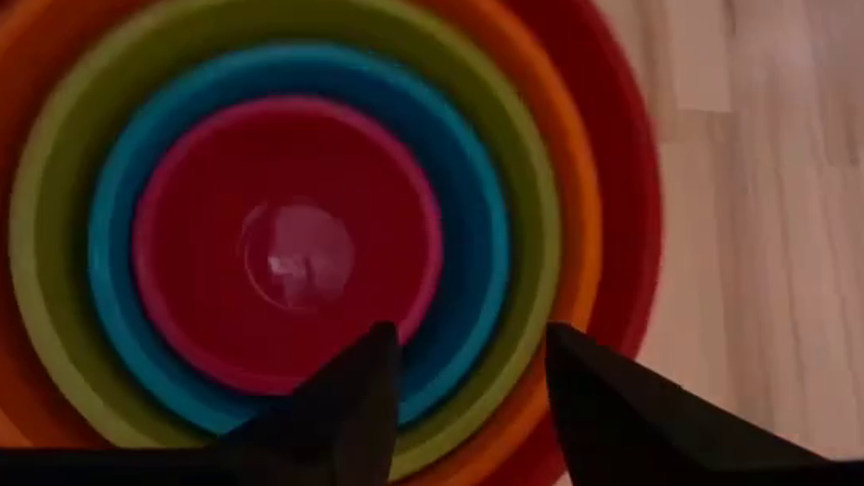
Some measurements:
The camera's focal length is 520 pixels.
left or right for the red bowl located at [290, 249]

With the gripper as reference, the red bowl located at [290, 249] sits to the left.

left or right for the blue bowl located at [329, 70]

With the gripper as reference, the blue bowl located at [329, 70] sits to the left.

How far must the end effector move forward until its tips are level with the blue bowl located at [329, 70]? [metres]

Depth-wise, along the approach, the blue bowl located at [329, 70] lies in front of the fingers by 0.115 metres.

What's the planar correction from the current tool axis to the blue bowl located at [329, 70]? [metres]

Aligning the claw with the blue bowl located at [329, 70] in gripper coordinates takes 0.046 metres left and 0.052 metres up.

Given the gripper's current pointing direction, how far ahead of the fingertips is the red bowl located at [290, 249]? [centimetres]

The fingertips would come level with the red bowl located at [290, 249] after a forward move of 10.3 centimetres.

